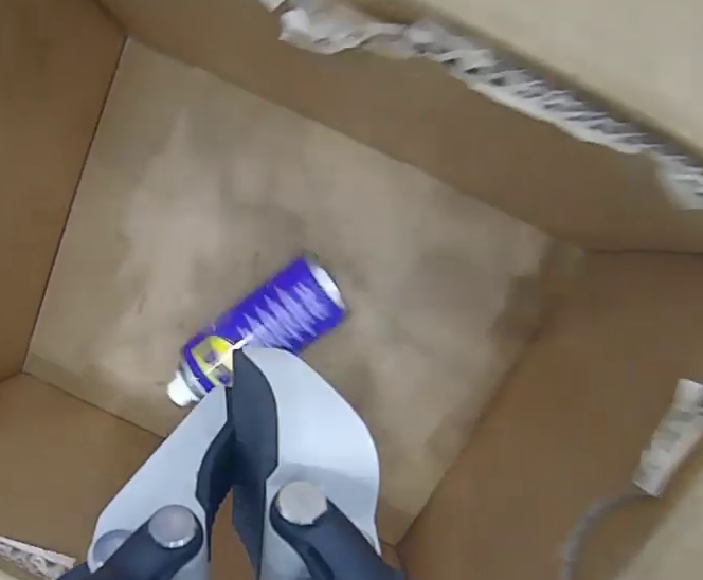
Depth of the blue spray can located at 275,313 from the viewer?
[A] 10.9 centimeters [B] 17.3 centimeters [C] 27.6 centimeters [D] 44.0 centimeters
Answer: [C]
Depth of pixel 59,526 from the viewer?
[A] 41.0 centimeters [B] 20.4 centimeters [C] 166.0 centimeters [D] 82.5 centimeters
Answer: [B]
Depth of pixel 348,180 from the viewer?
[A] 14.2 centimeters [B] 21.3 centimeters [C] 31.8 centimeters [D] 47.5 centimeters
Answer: [C]
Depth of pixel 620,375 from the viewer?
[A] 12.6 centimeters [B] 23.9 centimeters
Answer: [B]
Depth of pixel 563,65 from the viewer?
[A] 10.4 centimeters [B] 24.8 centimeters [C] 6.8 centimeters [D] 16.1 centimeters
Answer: [D]
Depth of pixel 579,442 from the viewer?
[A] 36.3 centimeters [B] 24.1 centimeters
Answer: [B]
